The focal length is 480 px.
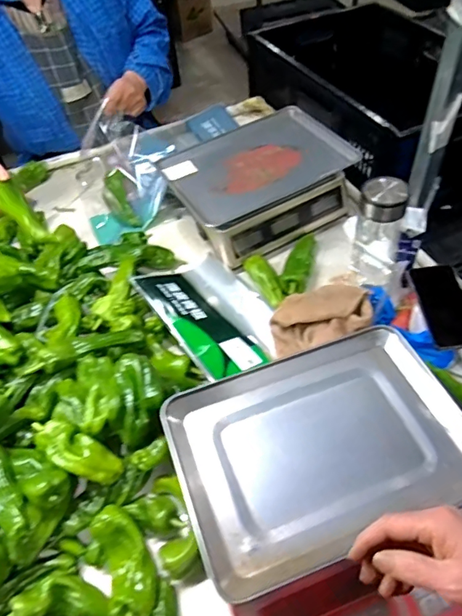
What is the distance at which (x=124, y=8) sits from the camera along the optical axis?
1.046 m

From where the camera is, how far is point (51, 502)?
1.861 feet

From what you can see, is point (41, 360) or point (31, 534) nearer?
point (31, 534)

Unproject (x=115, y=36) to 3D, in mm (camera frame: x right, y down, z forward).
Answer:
(-249, -586, 1038)

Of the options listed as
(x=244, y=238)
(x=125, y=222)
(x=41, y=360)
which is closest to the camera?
(x=41, y=360)

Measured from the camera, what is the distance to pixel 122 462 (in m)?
0.619

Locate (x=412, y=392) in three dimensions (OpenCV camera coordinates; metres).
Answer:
(0.222, 0.104, 0.591)

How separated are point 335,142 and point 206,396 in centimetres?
56.6

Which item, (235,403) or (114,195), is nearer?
(235,403)

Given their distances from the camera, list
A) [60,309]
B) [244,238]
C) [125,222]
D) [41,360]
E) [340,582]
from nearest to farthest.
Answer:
[340,582] < [41,360] < [60,309] < [244,238] < [125,222]

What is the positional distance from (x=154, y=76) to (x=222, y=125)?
0.217 metres

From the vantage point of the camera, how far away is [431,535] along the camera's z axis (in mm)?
369

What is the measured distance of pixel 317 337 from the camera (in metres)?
0.707

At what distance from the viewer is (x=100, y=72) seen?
1038mm

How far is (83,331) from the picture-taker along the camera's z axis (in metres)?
0.770

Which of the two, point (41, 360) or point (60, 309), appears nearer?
point (41, 360)

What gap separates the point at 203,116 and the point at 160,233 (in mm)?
410

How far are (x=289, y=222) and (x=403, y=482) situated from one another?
50.3cm

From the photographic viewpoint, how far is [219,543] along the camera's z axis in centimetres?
49.1

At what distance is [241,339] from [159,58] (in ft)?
2.346

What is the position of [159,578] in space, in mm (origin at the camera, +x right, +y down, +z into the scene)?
(-83, 315, 563)

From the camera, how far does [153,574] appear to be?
0.555m

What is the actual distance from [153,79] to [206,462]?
33.84 inches
